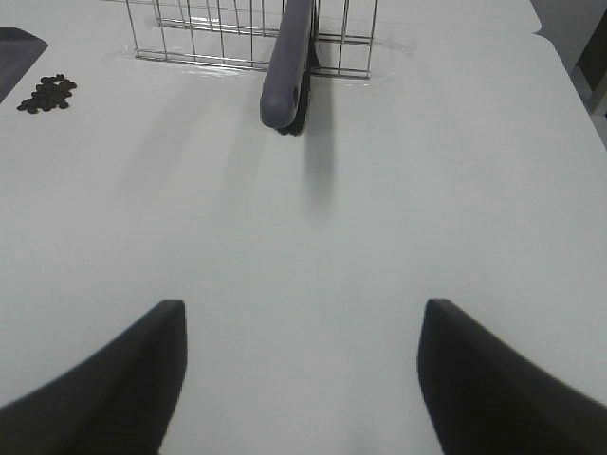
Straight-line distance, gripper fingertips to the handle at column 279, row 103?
25.2 centimeters
